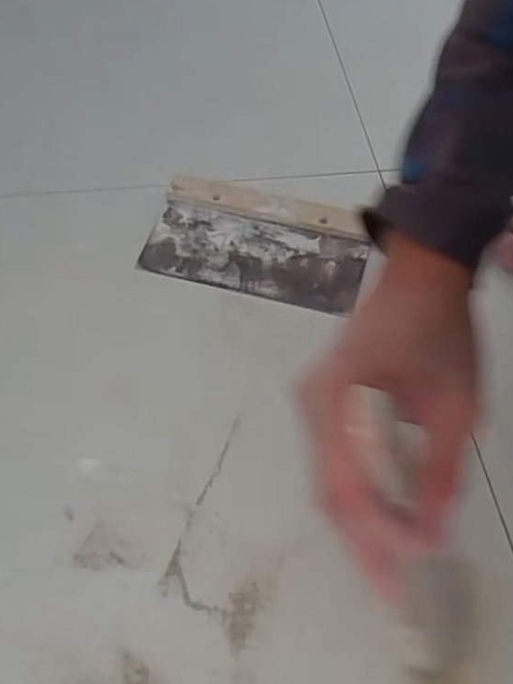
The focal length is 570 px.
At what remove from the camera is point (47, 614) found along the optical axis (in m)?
0.369

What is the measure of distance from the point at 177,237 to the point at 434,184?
0.321 metres

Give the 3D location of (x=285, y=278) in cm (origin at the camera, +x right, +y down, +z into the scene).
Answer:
(2.6, -5.8, 50.5)

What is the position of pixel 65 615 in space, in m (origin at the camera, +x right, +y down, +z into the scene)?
(-0.115, 0.164, 0.367)

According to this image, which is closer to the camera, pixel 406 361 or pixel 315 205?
pixel 406 361

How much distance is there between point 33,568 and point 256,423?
0.555 ft

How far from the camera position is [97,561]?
38.5 cm

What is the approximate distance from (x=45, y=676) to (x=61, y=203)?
1.312ft

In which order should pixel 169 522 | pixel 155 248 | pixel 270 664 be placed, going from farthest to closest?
pixel 155 248, pixel 169 522, pixel 270 664

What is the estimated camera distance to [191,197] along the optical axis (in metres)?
0.547

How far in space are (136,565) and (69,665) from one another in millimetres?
62

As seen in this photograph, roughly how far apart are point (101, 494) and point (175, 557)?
6.7 centimetres

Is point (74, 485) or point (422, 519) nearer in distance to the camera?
point (422, 519)

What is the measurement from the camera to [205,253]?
1.710 feet

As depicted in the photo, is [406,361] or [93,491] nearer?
[406,361]

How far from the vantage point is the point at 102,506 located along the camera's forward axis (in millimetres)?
402

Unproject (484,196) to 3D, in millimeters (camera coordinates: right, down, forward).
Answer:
(107, -68, 258)

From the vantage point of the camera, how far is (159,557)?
385 millimetres

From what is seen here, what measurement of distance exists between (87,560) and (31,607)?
39 millimetres

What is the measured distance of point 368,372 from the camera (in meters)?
0.237

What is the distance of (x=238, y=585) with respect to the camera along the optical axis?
37.4 cm

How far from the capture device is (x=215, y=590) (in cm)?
37.2

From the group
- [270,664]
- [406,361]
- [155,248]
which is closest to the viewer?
[406,361]
